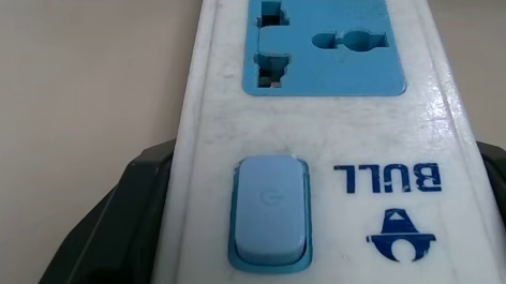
Question: What's the actual width across the blue switch at (269, 242) (inches)?
Answer: 0.5 in

Question: What does the blue switch at (269, 242) measure lengthwise (inches)?
Answer: 0.7 in

Question: Estimate depth: the blue switch at (269, 242). Use inches.
Answer: 2.5 in

